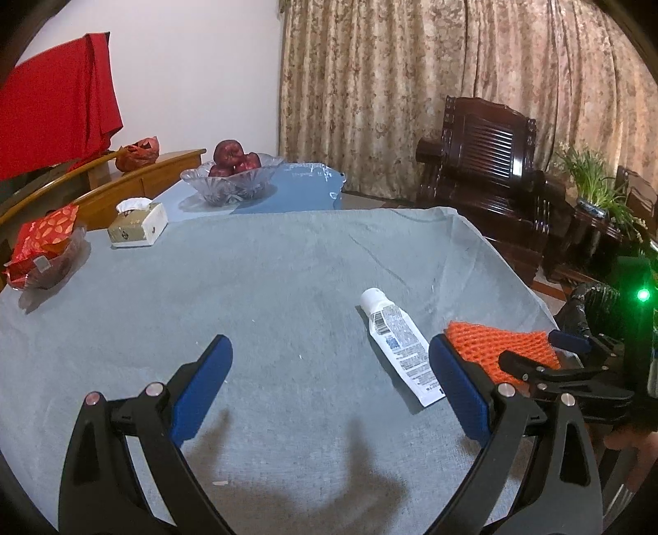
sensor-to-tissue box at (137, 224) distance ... 0.364 meters
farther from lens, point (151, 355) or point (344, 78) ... point (344, 78)
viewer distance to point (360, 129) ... 1.930 meters
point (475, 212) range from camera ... 1.096 meters
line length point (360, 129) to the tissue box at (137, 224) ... 2.023 meters
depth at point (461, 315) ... 0.260 meters
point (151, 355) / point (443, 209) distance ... 0.520 meters
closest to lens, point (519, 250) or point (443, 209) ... point (443, 209)
